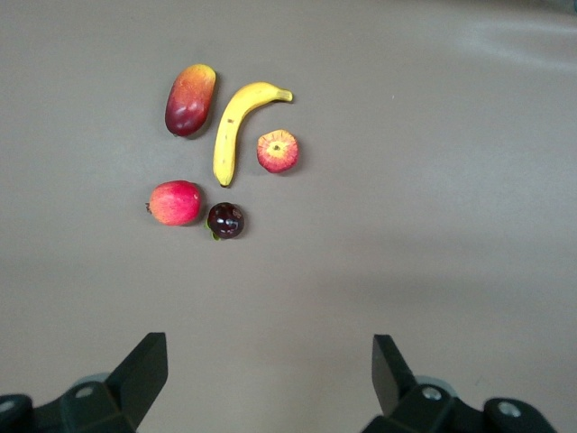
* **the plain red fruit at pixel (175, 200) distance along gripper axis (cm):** 39
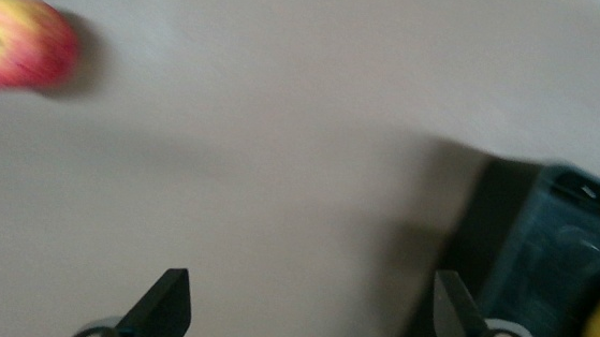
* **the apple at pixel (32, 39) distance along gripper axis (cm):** 12
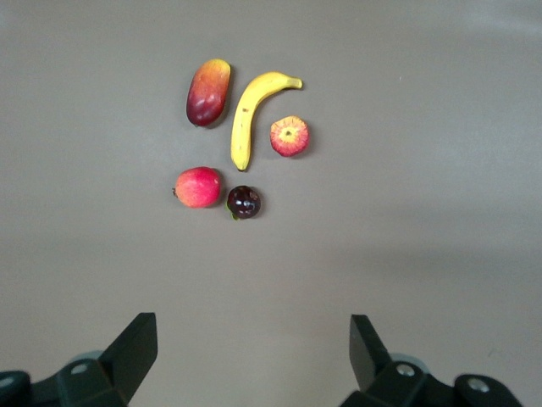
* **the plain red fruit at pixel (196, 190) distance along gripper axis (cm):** 41
